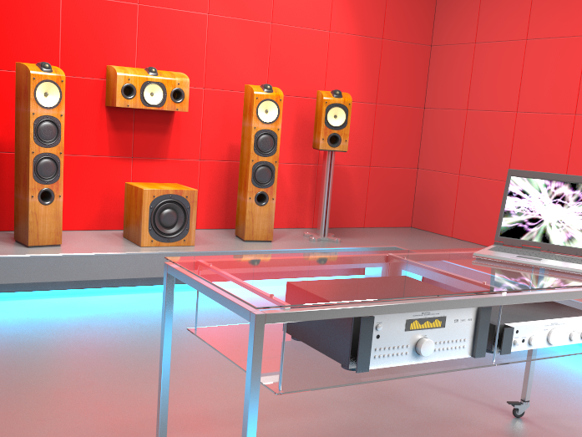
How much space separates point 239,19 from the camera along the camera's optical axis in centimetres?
528

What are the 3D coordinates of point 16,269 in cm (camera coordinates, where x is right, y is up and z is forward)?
(-150, -28, 397)

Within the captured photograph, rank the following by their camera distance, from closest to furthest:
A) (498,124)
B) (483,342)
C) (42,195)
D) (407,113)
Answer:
(483,342) → (42,195) → (498,124) → (407,113)

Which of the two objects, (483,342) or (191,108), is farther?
(191,108)

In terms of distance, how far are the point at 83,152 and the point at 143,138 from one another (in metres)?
0.42

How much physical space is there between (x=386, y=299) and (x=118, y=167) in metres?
3.54

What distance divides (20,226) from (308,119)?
2358 mm

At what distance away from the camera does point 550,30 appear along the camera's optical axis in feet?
16.9

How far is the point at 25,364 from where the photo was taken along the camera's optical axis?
3.04 m

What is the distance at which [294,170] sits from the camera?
570cm

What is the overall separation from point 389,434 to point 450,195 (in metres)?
3.58

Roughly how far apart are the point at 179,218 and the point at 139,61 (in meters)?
1.14

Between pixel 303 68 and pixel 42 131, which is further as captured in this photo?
pixel 303 68

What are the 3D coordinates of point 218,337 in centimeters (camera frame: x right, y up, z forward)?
(-20, -33, 206)

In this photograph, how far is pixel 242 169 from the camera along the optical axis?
199 inches

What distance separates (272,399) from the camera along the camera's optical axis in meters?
2.89

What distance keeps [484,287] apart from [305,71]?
3.86m

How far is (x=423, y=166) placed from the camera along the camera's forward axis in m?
6.25

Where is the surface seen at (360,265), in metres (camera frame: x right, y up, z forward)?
(0.20, -0.14, 2.17)

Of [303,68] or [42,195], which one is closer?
[42,195]

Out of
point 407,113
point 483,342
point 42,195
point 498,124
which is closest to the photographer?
point 483,342

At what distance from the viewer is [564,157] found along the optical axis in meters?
5.04

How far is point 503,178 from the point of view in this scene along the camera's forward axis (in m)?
5.50
